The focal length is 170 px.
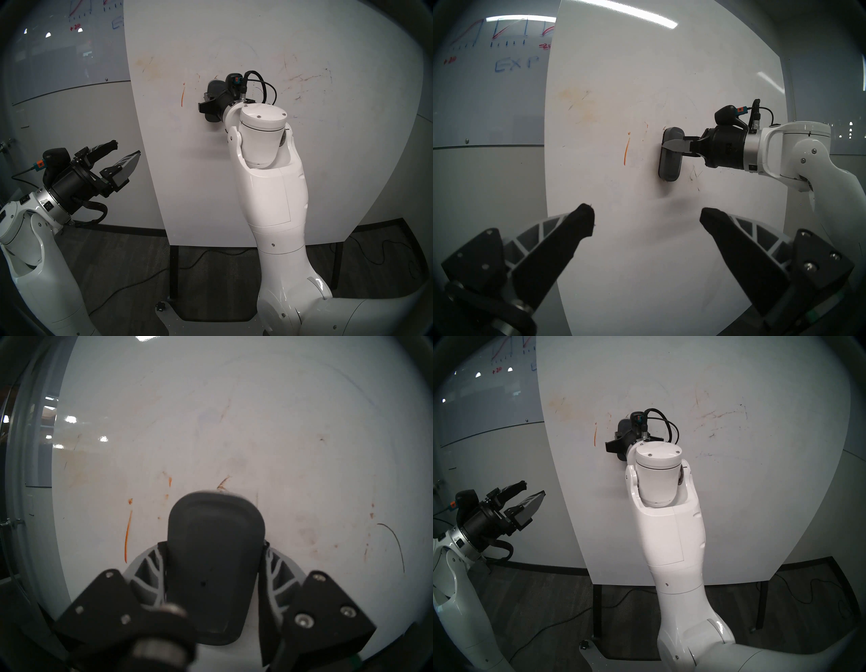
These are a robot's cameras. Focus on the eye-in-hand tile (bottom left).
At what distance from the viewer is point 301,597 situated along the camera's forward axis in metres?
0.060

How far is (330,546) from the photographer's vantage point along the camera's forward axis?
11.7cm

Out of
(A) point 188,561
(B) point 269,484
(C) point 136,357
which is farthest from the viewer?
(C) point 136,357

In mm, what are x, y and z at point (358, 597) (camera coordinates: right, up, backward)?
(121, -81, -112)

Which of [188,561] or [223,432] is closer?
[188,561]

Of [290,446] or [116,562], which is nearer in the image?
[290,446]

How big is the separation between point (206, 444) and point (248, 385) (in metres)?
0.058

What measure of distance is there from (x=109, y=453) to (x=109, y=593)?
15.8 centimetres

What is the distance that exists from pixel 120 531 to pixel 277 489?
16.5 centimetres

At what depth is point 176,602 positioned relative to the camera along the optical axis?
0.354ft

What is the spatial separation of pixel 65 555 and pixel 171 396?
0.271 meters

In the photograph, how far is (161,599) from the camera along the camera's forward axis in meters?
0.065

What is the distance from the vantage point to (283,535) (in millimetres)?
127

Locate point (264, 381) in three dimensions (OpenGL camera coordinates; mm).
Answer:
(40, 94, -119)

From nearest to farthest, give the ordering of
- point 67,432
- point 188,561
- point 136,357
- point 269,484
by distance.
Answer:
point 188,561, point 269,484, point 136,357, point 67,432

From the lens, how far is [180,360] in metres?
0.136

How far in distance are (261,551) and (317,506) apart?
58 mm

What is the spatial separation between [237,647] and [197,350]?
0.952 ft

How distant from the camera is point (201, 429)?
0.138m

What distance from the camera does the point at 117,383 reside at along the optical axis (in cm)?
15.9

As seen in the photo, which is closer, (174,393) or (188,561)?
(188,561)

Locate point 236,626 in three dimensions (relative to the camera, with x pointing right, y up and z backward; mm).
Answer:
(16, -91, -109)

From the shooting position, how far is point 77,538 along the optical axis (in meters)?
0.200
